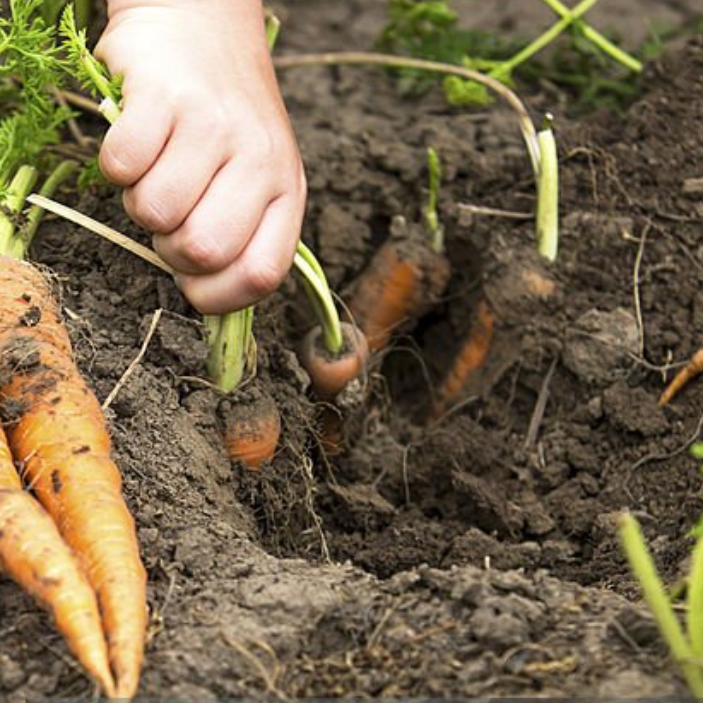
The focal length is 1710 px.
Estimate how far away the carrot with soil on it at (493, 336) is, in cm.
248.2
